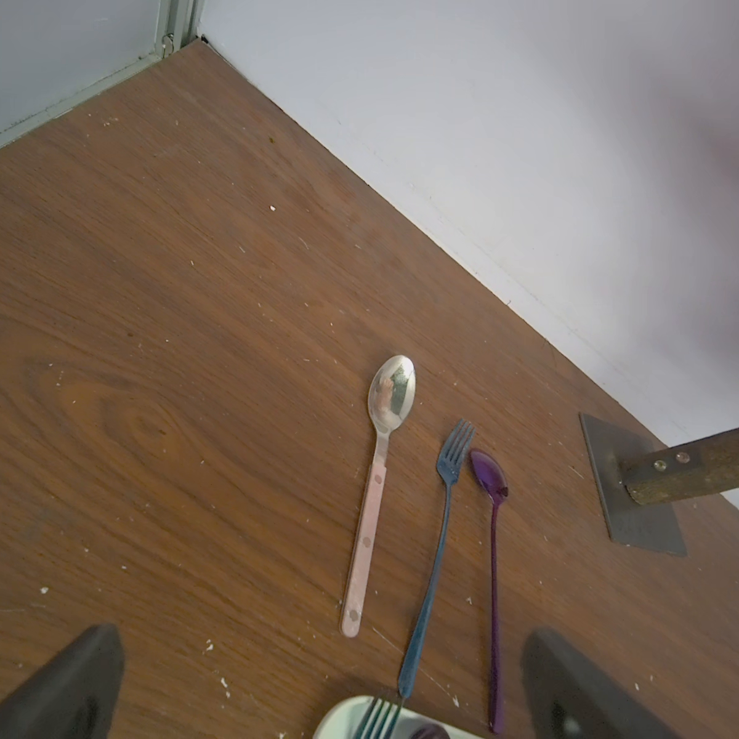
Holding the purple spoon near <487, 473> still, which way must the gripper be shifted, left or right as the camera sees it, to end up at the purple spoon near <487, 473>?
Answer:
Right.
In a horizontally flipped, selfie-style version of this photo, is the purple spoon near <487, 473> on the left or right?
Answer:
Left.
